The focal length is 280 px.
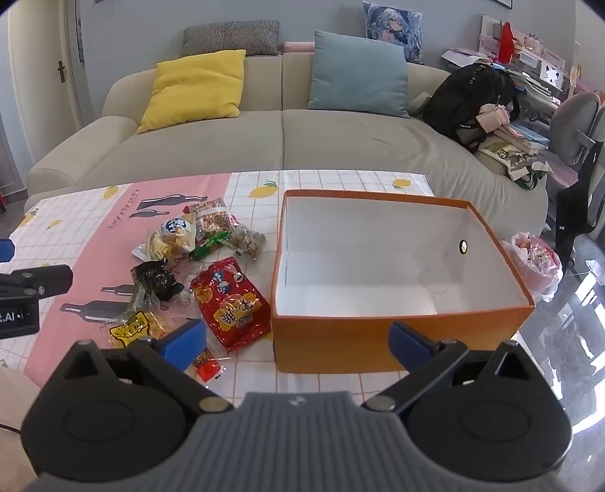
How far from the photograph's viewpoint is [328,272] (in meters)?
0.43

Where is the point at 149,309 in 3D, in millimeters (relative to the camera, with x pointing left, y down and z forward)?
(219, 79, 371)

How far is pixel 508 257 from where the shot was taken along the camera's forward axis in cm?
29.3

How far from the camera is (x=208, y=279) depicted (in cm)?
36.7

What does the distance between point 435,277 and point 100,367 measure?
0.46 meters

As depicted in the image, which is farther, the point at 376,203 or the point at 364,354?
the point at 376,203

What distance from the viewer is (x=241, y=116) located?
1.01 m

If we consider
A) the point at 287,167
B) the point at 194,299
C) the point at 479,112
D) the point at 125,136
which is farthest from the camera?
the point at 125,136

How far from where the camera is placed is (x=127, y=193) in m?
0.63

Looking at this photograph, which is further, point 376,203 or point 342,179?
point 342,179

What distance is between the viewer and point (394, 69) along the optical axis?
1.02 m

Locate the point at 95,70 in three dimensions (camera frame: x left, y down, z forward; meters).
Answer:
(1.229, -1.116, 1.099)

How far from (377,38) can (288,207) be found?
1.29 m

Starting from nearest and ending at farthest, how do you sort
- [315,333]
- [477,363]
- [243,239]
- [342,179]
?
[477,363], [315,333], [243,239], [342,179]

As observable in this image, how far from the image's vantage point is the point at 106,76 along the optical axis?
1140mm

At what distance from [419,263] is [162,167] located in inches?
28.12

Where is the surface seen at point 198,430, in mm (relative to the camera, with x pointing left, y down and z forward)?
(19, 34, 45)

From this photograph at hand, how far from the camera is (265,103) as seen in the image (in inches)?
46.26

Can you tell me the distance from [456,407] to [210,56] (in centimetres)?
138.0

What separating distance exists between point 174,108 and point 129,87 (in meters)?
0.47

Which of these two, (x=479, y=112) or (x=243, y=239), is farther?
(x=479, y=112)

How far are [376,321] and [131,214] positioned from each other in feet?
1.86

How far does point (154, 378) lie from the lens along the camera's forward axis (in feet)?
0.21
